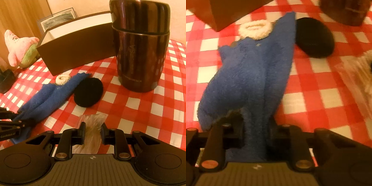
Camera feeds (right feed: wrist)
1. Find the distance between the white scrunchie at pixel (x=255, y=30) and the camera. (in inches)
9.3 in
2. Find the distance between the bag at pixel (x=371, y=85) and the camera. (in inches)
6.7 in
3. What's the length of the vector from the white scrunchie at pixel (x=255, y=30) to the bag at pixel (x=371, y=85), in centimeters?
18.4 cm
